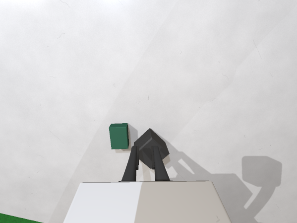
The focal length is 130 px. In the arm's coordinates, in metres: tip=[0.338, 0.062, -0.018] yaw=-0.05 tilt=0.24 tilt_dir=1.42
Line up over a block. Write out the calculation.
Block: pixel (145, 145)
Where the gripper would land: (144, 130)
Error right in the image ≈ 0.001 m
Error up in the image ≈ -0.005 m
Image right, in the arm's axes = (cos(yaw), sin(yaw)) = (cos(-0.05), sin(-0.05)) = (0.999, -0.050)
Image up, in the arm's axes = (-sin(yaw), cos(yaw)) = (0.050, 0.999)
Move = error right * image right + error up * image up = 0.001 * (0.999, -0.050) + (-0.005) * (0.050, 0.999) = (0.001, -0.005) m
Goal = tip + move = (0.338, 0.062) + (0.001, -0.005) = (0.339, 0.057) m
Distance to move = sqrt(0.001^2 + (-0.005)^2) = 0.005 m
Lined up to begin with (within 0.02 m)? 0.005 < 0.02, so yes
